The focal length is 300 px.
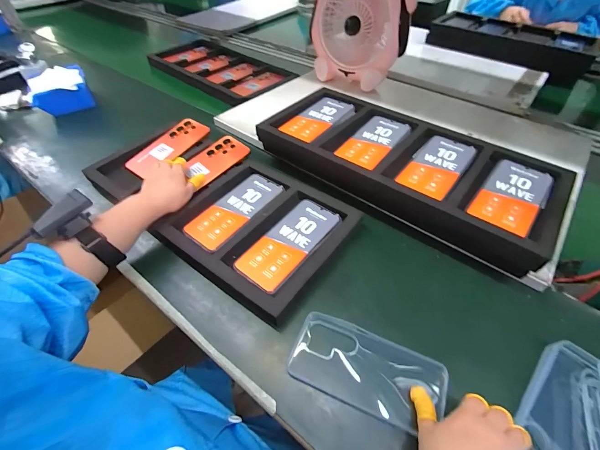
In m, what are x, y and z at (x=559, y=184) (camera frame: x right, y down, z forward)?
(0.394, -0.062, 0.451)

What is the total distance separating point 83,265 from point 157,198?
0.435ft

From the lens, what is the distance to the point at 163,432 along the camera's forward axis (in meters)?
0.243

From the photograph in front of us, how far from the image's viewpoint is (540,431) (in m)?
0.305

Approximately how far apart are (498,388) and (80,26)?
6.274 feet

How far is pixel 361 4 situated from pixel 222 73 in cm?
42.8

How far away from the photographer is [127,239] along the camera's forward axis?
1.422ft

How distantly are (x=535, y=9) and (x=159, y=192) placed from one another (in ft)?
5.078

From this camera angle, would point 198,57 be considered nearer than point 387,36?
No

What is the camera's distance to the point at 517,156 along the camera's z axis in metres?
0.493

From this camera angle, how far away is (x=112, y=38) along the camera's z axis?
1281 millimetres

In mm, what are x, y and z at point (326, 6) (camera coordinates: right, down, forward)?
(65, -537, 729)

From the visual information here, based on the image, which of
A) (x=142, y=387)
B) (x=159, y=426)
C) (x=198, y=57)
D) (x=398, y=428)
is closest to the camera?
(x=159, y=426)

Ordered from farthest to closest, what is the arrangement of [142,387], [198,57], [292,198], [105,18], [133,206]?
[105,18] > [198,57] > [292,198] > [133,206] > [142,387]

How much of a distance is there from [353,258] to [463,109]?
1.761ft

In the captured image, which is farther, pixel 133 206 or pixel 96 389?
pixel 133 206

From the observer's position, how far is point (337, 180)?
51.6 centimetres

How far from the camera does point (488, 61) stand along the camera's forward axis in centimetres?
95.4

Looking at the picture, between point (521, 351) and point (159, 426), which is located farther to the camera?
point (521, 351)

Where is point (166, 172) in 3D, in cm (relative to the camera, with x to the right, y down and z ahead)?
(-22.2, -8.7, 49.4)

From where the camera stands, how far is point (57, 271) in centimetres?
33.7

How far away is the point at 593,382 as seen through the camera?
0.320m

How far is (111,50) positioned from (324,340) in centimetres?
148.5
